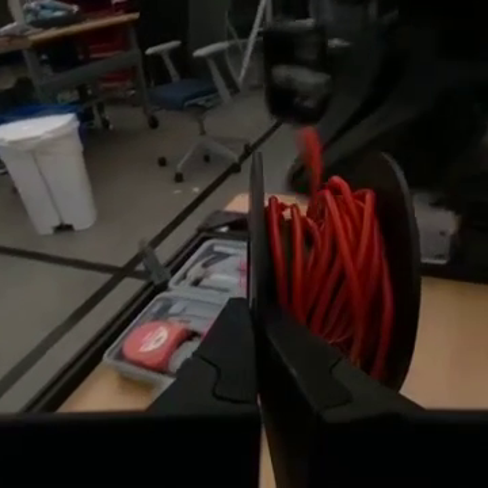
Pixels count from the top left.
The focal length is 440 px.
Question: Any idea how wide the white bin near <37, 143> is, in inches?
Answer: In reality, the white bin near <37, 143> is 15 in wide.

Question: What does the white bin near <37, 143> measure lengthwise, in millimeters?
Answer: The estimated length of the white bin near <37, 143> is 631 mm.

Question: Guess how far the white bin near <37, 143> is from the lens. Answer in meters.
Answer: The white bin near <37, 143> is at a depth of 2.23 m.

